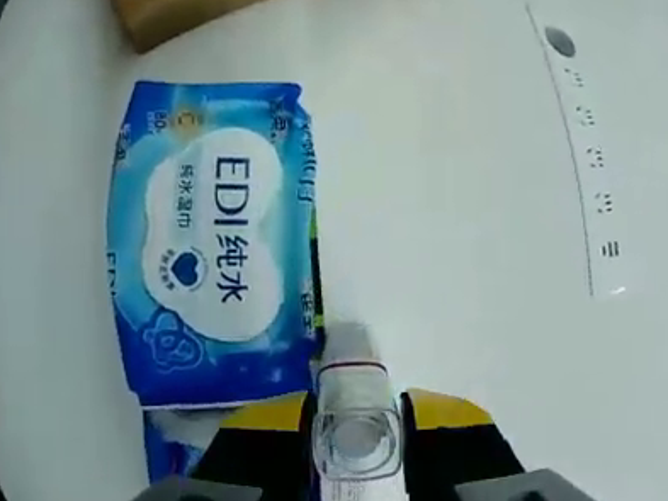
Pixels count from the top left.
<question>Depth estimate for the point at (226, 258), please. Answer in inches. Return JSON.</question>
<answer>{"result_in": 6.8}</answer>
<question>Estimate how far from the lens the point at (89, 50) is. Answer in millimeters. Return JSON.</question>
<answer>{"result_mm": 207}</answer>
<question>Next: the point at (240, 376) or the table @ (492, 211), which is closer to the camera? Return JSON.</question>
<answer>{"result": "point at (240, 376)"}</answer>
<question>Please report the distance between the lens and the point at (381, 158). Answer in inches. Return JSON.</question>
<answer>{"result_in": 9.0}</answer>
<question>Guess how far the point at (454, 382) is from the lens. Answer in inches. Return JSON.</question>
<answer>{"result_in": 8.9}</answer>
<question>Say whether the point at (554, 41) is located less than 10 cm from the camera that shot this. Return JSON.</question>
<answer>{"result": false}</answer>
